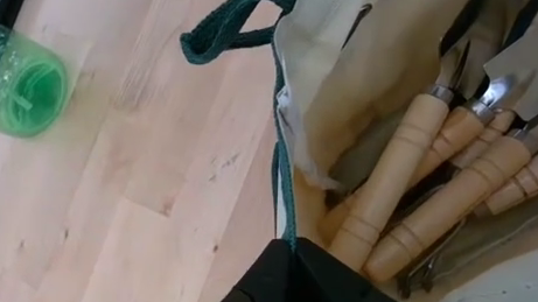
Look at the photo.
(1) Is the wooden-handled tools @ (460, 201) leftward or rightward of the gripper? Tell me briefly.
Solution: Right for the wooden-handled tools @ (460, 201).
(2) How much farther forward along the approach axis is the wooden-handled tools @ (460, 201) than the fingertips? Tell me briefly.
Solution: Around 0.06 metres forward.
